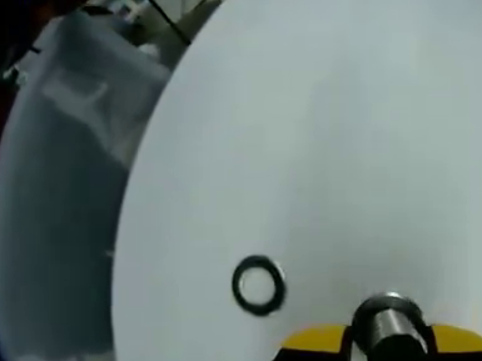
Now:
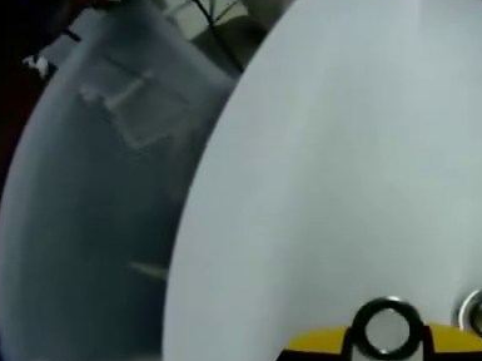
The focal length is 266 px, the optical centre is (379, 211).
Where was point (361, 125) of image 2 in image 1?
[273, 104]
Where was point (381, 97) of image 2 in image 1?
[301, 69]
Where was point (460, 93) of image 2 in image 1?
[396, 56]
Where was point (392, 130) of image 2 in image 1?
[305, 106]
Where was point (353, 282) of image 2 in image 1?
[251, 280]
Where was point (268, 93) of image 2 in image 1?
[196, 80]
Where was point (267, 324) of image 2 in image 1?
[181, 317]
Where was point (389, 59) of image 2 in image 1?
[320, 28]
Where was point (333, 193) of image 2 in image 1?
[237, 182]
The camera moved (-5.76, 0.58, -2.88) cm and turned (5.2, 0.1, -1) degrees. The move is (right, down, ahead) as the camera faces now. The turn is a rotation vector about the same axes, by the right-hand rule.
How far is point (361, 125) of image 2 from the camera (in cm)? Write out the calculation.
Same point in image 1: (273, 104)
Lens distortion: too large to triangulate
Estimated depth ≈ 19.7 cm
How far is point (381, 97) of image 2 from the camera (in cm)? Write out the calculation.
Same point in image 1: (301, 69)
Lens distortion: too large to triangulate
Estimated depth ≈ 20.8 cm
